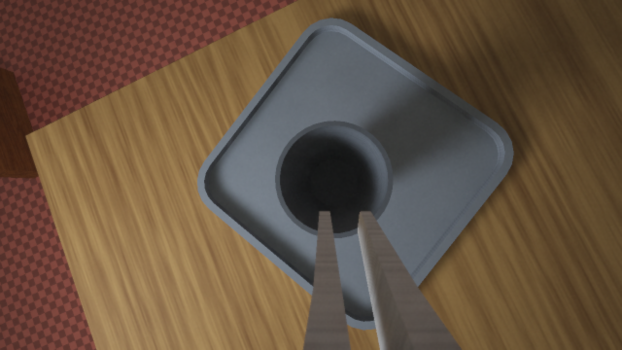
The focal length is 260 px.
Question: The surface at (33, 186) and the tray located at (408, 123): distance?
Answer: That's roughly 160.9 cm.

Question: The cup located at (333, 177) is how far from the camera?
Answer: Estimated at 24.0 cm.

Question: Estimate how far from the lens the tray located at (408, 123) is.
Answer: 24.0 cm from the camera.

Question: Of the surface at (194, 69) and the surface at (52, 243), which has the smaller depth?
Answer: The surface at (194, 69) is nearer.

Question: Any idea how far the cup located at (333, 177) is from the surface at (35, 173)?
Answer: 148.9 cm or so.

Question: Camera-to-surface at (35, 173) range?
Answer: It's 110.3 cm away.

Question: Guess how far the surface at (280, 239) is from the lens.
Answer: That's 24.5 cm.

Question: Tell which is farther away: the surface at (509, 46) or the surface at (33, 186).
Answer: I'd go with the surface at (33, 186).

